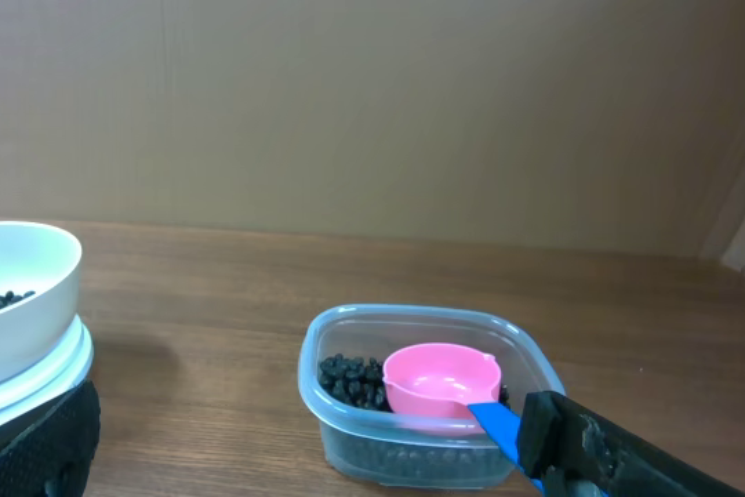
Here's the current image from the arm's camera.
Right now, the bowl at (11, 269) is 39 cm from the gripper tips.
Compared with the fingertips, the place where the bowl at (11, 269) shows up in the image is higher.
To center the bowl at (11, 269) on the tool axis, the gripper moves 26 cm left and 10 cm down.
